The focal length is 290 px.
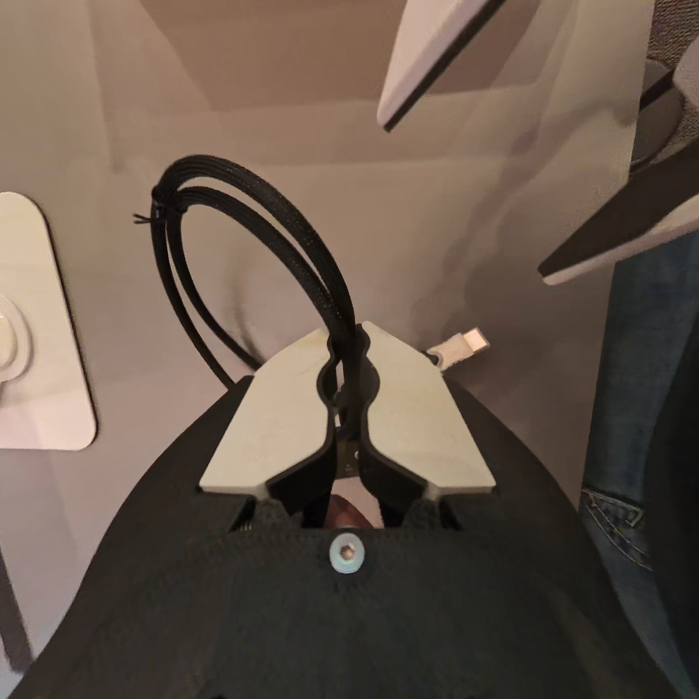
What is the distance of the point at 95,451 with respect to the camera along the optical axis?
281mm

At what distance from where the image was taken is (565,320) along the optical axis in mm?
189

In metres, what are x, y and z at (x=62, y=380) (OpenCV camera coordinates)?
(-0.260, 0.028, 0.266)

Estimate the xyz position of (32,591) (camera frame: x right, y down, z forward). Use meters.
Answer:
(-0.368, 0.281, 0.340)

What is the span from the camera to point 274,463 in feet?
0.221

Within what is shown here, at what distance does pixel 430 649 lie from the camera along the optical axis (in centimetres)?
3.9

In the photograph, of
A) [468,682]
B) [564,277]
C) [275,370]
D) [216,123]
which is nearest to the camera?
[468,682]

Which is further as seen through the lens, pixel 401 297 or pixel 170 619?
pixel 401 297

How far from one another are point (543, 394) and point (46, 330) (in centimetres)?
40.6

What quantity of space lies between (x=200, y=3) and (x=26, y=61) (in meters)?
0.145

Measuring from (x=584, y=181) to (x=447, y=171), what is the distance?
0.079 metres

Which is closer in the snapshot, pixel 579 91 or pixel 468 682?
pixel 468 682

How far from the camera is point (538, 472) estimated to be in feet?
0.215

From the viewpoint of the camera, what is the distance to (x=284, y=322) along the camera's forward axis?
22.3 centimetres

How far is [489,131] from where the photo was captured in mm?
176

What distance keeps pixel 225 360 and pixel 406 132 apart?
206mm

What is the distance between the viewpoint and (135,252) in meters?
0.232
